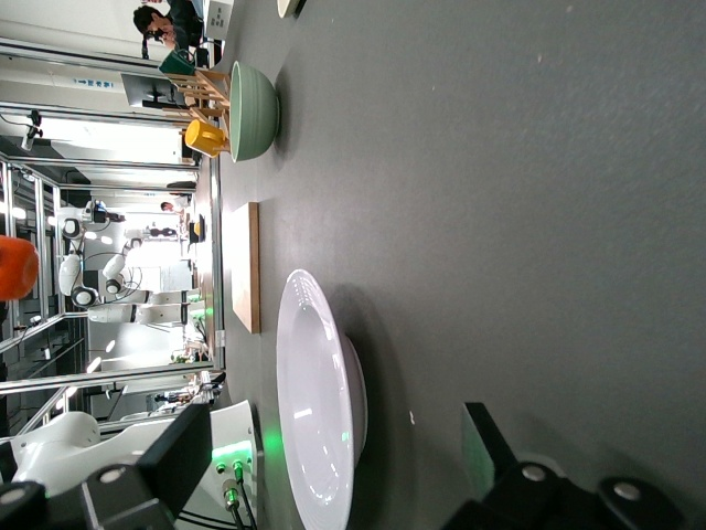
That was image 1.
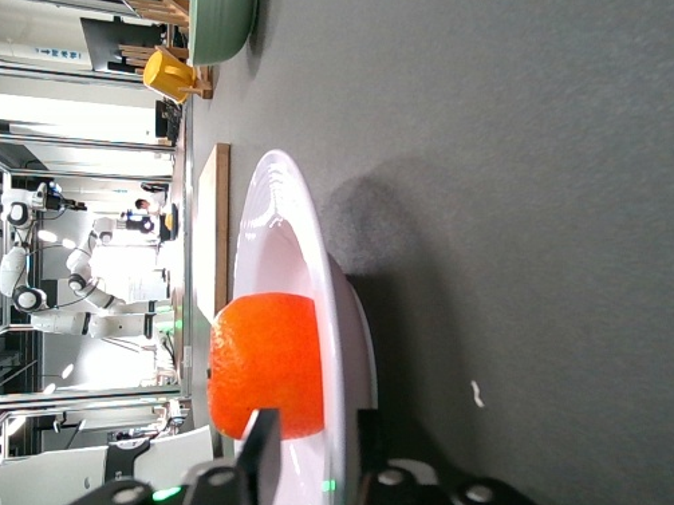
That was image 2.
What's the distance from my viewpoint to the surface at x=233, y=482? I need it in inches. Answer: 4.7 in
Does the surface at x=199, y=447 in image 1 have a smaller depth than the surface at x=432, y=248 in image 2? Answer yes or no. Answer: yes
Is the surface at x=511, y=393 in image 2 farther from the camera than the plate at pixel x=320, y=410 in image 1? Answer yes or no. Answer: no
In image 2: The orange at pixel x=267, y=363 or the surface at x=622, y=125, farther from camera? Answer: the orange at pixel x=267, y=363
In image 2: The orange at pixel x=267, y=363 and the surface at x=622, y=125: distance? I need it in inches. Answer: 5.5 in
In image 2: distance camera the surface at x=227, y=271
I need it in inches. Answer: 25.9 in
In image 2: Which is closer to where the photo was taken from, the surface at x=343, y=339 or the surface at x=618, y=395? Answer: the surface at x=618, y=395
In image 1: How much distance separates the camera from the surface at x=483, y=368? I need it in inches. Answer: 7.8 in
